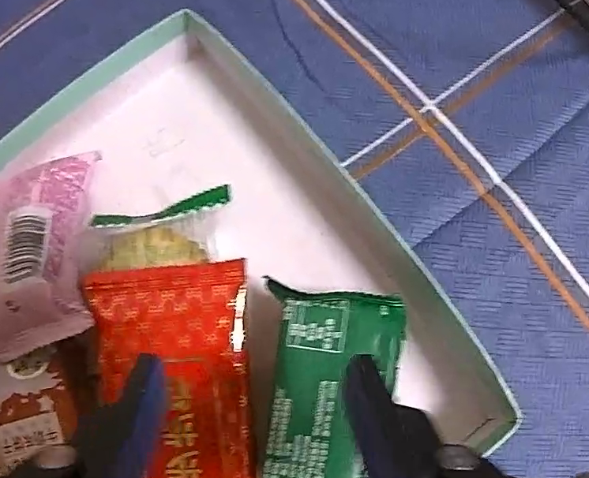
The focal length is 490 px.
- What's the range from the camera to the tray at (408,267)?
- about 170 millimetres
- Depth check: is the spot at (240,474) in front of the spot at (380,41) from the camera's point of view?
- yep
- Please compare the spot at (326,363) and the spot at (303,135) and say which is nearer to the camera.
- the spot at (326,363)
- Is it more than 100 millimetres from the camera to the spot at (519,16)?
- yep
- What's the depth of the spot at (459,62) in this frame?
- about 221 millimetres
